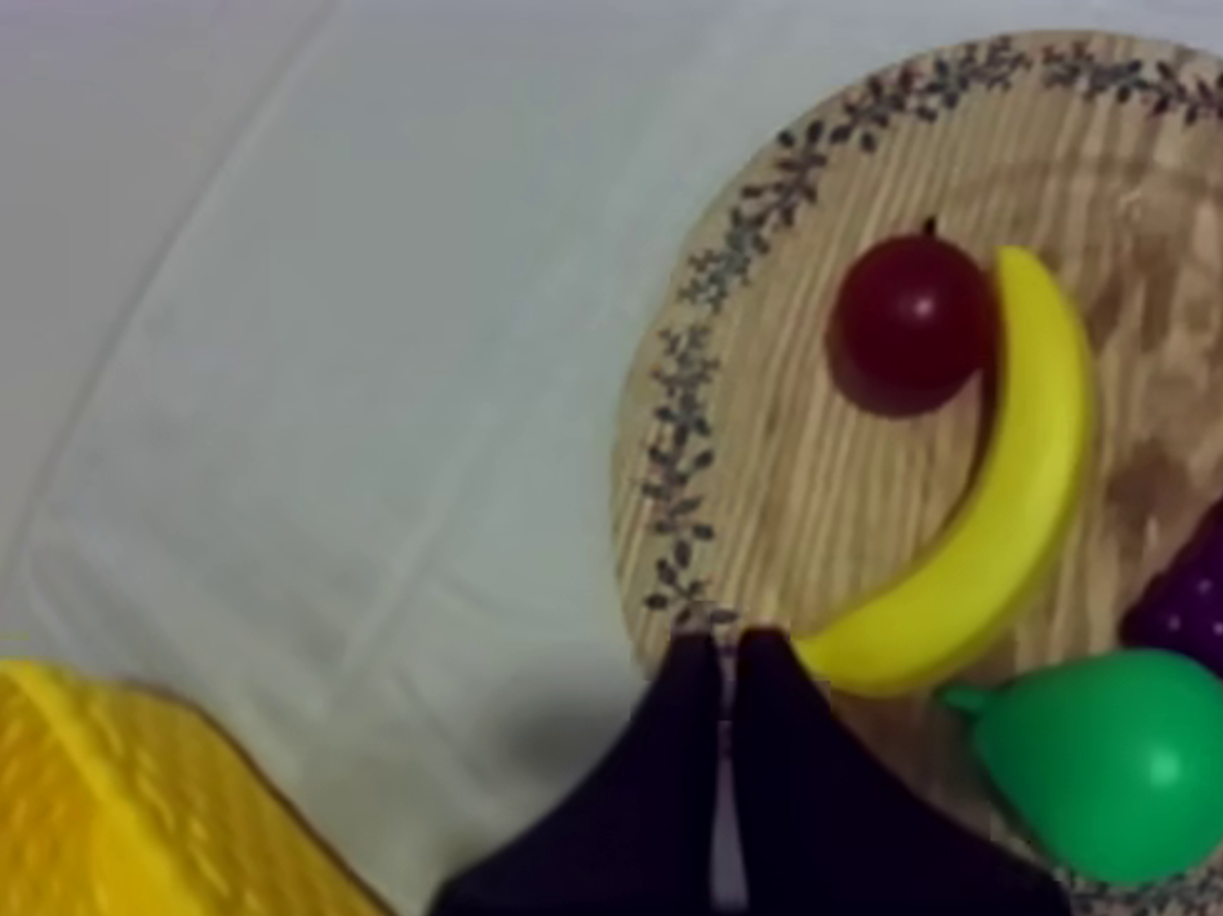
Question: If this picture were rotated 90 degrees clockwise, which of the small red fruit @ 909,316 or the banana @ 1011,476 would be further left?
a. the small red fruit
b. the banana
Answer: b. the banana

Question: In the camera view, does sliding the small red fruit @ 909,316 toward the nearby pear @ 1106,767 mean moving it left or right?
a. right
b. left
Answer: a. right

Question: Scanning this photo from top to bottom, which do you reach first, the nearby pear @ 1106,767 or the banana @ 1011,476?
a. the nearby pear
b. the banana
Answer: b. the banana

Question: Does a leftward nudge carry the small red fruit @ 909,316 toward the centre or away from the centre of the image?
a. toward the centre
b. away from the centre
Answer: a. toward the centre

